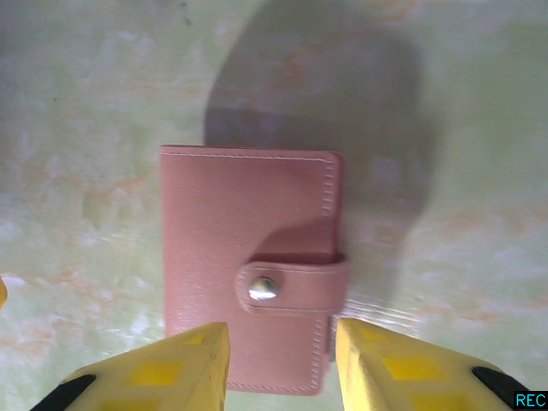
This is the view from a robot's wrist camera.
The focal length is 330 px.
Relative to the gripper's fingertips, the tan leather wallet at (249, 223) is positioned 12 mm to the left, 12 mm up and 45 mm forward.
